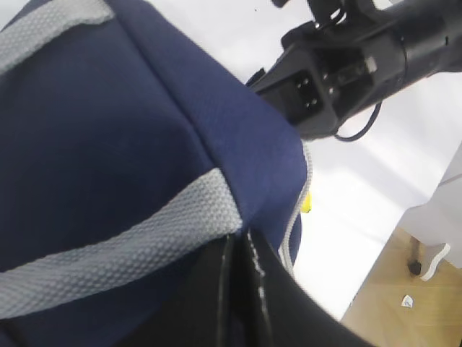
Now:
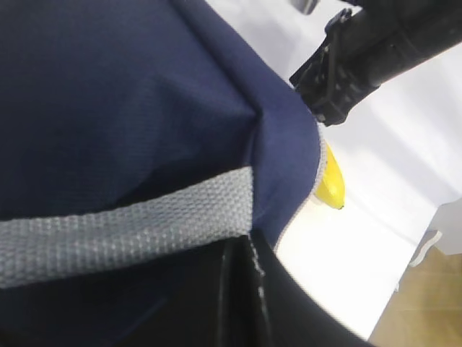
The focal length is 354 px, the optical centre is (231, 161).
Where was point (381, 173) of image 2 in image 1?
[349, 182]
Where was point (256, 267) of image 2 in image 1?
on the gripper
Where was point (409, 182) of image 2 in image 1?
[376, 189]
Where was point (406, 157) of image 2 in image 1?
[373, 167]
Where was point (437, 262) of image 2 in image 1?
[450, 276]
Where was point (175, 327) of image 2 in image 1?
on the gripper
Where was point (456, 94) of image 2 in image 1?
[422, 109]
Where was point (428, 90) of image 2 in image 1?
[393, 108]
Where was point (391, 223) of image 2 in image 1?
[360, 226]
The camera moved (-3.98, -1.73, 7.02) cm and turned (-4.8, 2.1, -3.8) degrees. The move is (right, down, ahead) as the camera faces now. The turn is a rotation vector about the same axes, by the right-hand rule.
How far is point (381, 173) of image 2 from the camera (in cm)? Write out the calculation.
Match in image 1: (349, 182)
Lens distortion: small
Without the rotation = (349, 182) rotated by (4.8, -2.1, 3.8) degrees = (334, 160)
Disparity in x = 334 - 381 = -47 px
Pixels from centre = 334 - 231 = 103 px
Depth = (focal length × move right - pixels from centre × move ahead) / disparity = (354 × (-3.98) - 103 × 7.02) / (-47) = (-1408.92 - 723.06) / (-47) = -2131.98 / (-47) = 45.4 cm
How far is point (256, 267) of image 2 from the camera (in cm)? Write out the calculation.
Match in image 1: it moves with the camera, so can't triangulate
Estimated depth ≈ 9.0 cm
